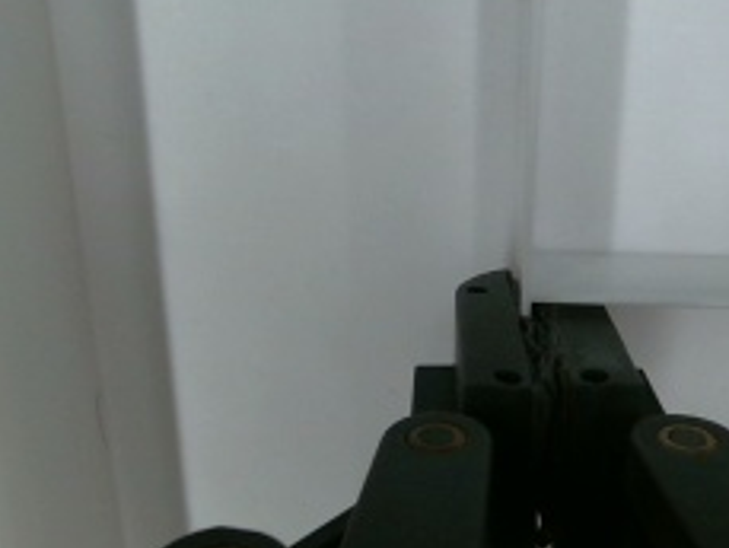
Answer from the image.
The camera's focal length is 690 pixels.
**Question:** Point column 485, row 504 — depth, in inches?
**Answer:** 2.4 inches.

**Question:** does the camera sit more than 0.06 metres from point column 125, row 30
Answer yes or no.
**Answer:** Yes.

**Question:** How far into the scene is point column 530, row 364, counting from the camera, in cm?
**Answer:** 8.2 centimetres.

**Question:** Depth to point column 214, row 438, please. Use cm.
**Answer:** 17.2 centimetres.

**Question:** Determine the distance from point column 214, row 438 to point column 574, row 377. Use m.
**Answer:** 0.116 metres.

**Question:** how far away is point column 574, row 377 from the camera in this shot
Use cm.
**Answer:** 7.6 centimetres.

